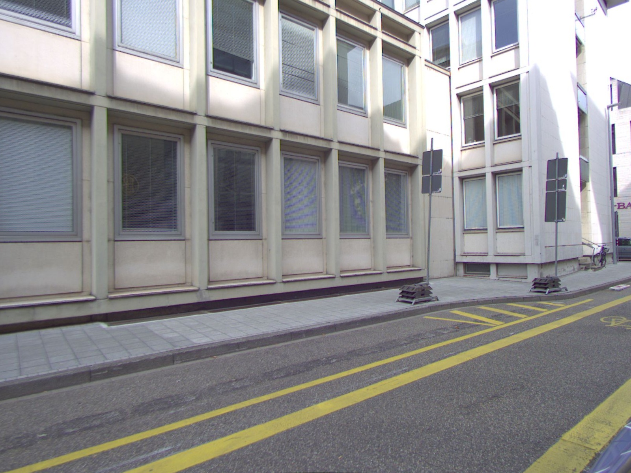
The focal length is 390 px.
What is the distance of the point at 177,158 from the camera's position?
28.3 feet

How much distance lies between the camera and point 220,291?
8.79 metres

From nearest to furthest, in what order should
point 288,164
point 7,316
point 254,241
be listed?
1. point 7,316
2. point 254,241
3. point 288,164

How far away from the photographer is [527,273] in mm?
13752

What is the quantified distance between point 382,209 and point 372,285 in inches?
90.5

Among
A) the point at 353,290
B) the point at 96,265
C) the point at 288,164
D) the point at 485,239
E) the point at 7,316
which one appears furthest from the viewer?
the point at 485,239

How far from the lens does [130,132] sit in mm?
8045

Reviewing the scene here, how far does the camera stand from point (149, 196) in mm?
11554

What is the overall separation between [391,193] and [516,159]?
182 inches

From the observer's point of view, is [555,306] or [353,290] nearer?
[555,306]

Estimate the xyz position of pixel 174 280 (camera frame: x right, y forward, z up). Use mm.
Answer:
(-3042, 8504, -921)

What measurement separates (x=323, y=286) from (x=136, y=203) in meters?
7.02

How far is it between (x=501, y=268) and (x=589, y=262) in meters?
6.06

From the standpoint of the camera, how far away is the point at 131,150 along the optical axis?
10.1 meters

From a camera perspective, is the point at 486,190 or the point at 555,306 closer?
the point at 555,306

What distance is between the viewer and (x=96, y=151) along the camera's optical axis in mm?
7352

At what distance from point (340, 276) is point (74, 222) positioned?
6489 mm

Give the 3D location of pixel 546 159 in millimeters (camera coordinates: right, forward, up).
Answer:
(8190, 13703, 2645)

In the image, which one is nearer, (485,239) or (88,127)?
(88,127)

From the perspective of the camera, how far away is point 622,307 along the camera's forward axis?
28.1ft

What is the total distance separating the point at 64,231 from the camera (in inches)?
287

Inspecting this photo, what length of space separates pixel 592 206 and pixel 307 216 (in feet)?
51.3

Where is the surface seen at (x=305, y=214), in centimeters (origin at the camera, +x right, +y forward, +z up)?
(-28, 1076, 59)
